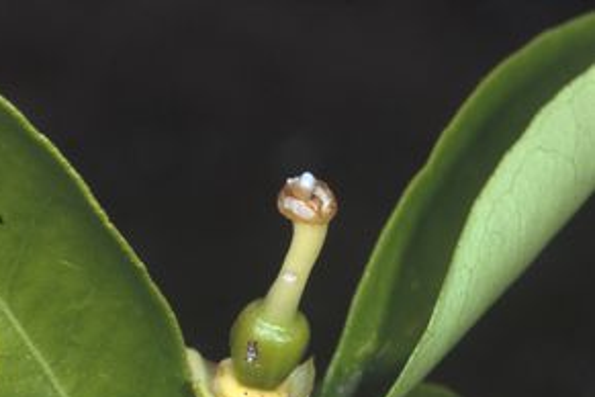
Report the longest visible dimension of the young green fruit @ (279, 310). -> 1.5 cm
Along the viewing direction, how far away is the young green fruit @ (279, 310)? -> 17.8 cm
